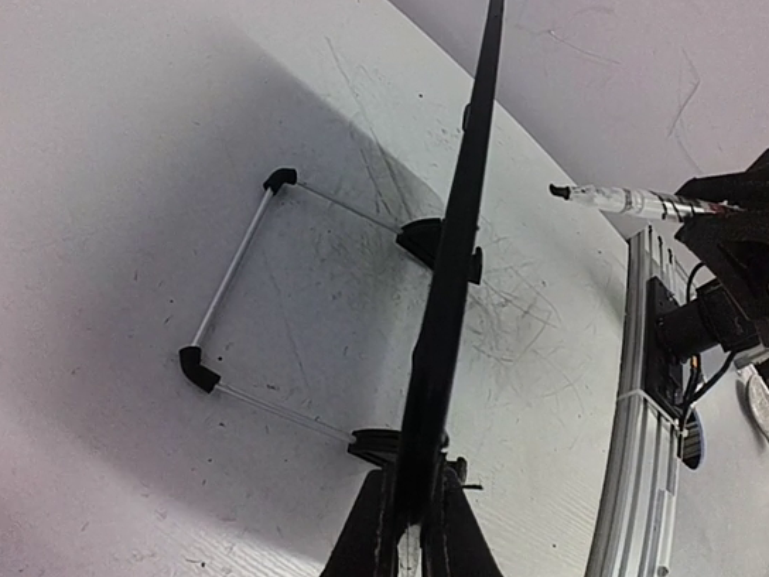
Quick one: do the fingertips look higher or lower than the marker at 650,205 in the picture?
Lower.
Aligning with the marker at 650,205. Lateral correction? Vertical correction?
Right: 8.8 cm; up: 2.7 cm.
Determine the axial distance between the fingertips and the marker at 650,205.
9.4 cm.
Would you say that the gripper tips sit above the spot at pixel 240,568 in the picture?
Yes.
